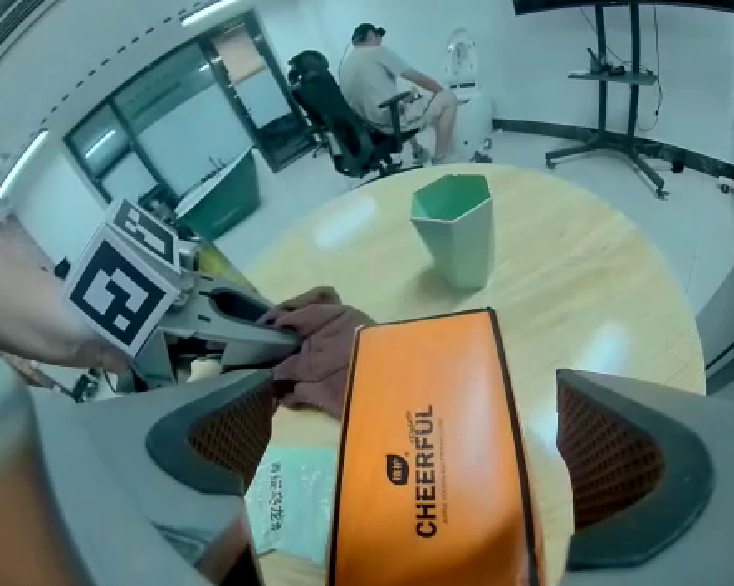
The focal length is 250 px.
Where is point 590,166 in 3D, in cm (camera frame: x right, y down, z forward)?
(190.3, -104.6, 148.0)

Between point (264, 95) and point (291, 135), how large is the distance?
44.38 inches

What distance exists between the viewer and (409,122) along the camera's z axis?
1831mm

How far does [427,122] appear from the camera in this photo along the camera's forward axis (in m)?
1.93

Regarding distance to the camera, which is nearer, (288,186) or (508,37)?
(508,37)

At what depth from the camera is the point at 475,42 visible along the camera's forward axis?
1.84 metres

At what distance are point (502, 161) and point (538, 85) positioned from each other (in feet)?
3.21

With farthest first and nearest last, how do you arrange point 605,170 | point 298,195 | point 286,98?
point 286,98 → point 298,195 → point 605,170

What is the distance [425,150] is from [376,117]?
1012 millimetres

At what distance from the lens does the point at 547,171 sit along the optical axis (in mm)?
1698

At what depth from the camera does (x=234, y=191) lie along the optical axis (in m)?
3.70

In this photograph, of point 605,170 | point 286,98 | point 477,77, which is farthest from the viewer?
point 286,98

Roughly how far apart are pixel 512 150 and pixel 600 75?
1289 mm

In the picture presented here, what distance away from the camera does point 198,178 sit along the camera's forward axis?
16.303ft

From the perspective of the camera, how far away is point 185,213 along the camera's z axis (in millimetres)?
3421

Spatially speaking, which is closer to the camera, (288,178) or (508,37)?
(508,37)

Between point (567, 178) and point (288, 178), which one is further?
point (288, 178)

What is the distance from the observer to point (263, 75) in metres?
4.33

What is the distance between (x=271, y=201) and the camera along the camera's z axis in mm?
4131

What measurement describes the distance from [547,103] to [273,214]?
389.1 centimetres

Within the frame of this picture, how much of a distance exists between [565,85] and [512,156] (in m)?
0.93

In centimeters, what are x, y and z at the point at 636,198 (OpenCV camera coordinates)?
(192.5, -62.5, 111.5)

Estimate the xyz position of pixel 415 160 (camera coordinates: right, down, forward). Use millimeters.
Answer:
(556, -1578, 2685)
